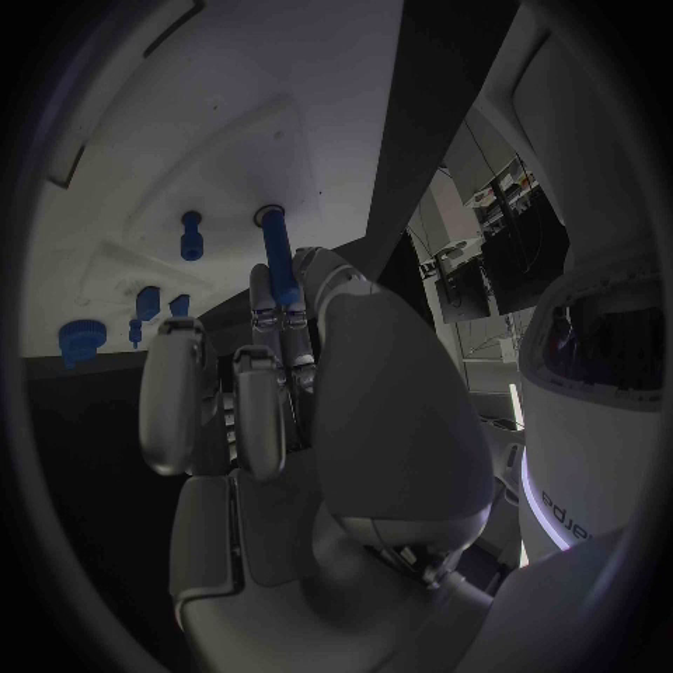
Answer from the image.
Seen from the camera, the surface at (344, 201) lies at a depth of 14.3 cm.
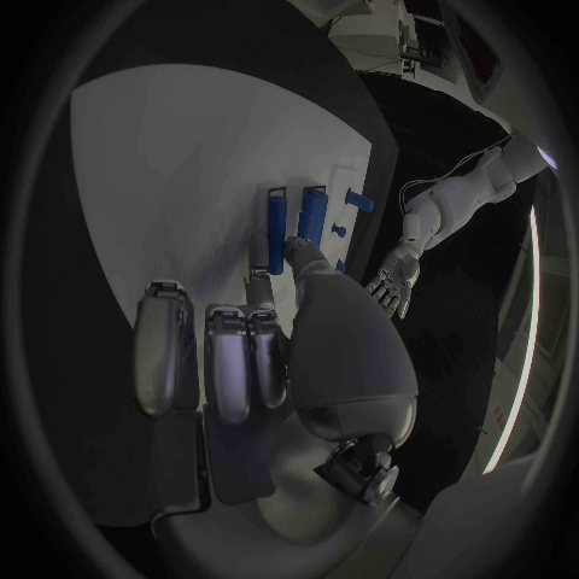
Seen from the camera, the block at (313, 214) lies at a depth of 14.3 cm.
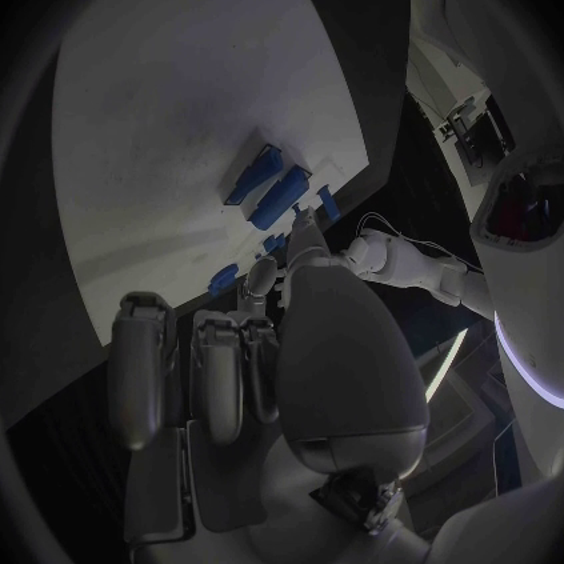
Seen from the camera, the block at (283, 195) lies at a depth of 16.2 cm.
